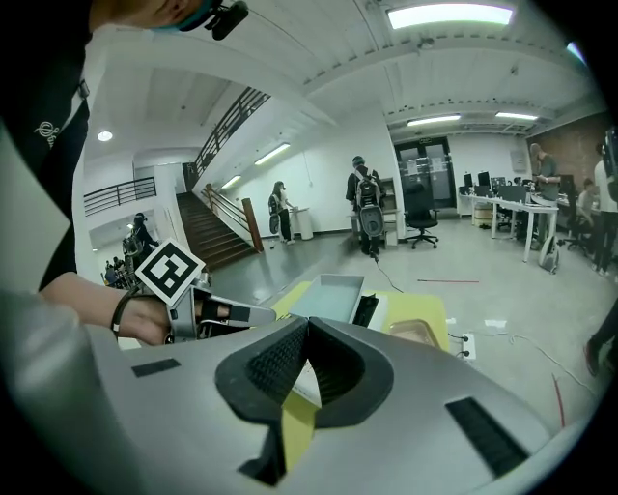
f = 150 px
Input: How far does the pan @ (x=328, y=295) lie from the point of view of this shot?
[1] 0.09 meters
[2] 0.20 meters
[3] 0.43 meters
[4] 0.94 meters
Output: 3
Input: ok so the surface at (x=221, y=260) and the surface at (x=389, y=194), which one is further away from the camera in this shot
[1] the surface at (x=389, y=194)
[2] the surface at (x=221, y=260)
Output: 2
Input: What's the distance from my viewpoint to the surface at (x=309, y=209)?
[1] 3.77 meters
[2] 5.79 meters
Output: 1
